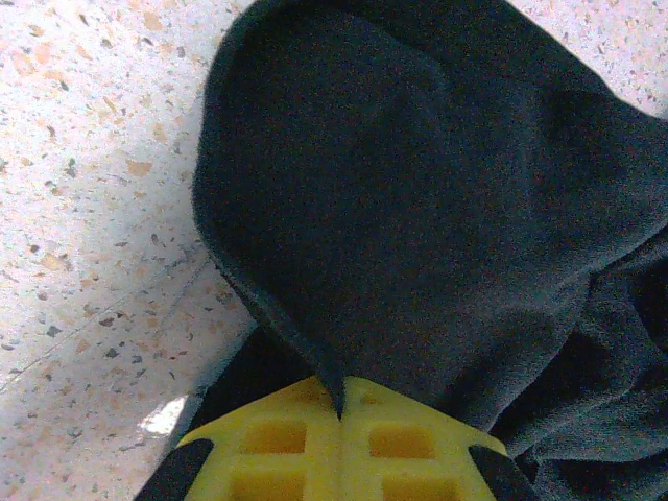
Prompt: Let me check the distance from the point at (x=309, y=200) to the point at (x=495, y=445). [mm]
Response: Approx. 73 mm

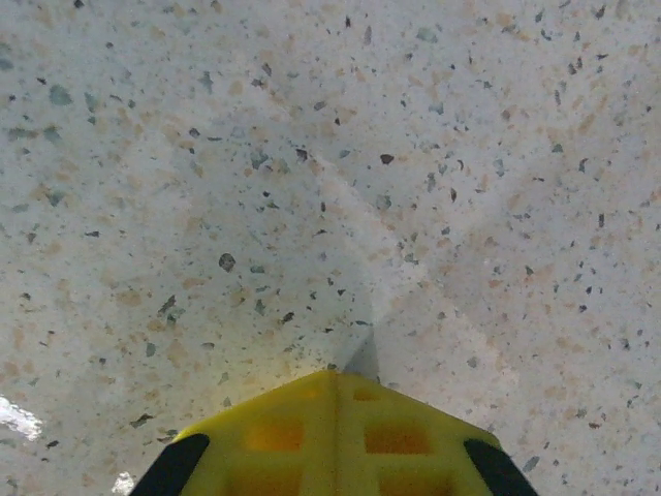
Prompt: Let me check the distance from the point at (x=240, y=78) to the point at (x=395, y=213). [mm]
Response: Approx. 42 mm

